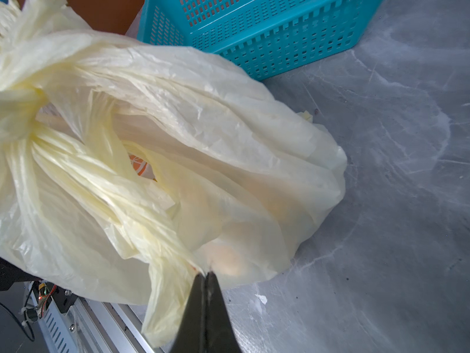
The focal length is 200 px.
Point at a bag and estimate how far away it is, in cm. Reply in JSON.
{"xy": [77, 98], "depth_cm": 9.8}
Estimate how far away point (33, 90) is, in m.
0.092
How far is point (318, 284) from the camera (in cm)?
20.9
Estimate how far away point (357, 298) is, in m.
0.193
